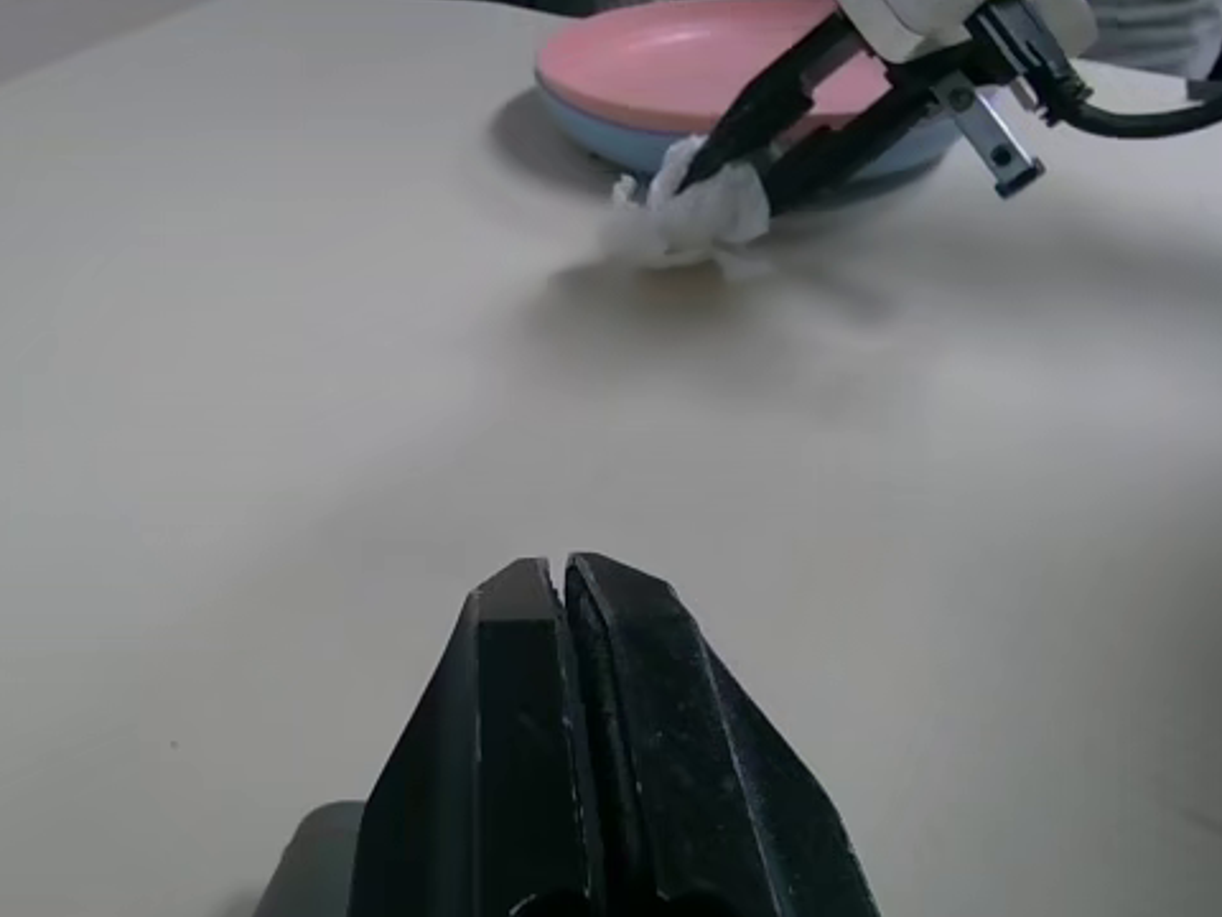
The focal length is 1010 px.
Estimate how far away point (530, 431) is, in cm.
27.0
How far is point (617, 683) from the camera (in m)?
0.071
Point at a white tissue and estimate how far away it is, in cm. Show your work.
Pixel: (660, 227)
Endpoints: (615, 196), (770, 213)
Size in pixels = sqrt((770 - 615)^2 + (213 - 196)^2) = 156 px
Actual size: about 5.3 cm
Depth = focal length * actual size / size in pixels = 1010 * 5.3 / 156 = 34.3 cm
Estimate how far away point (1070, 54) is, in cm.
25.3
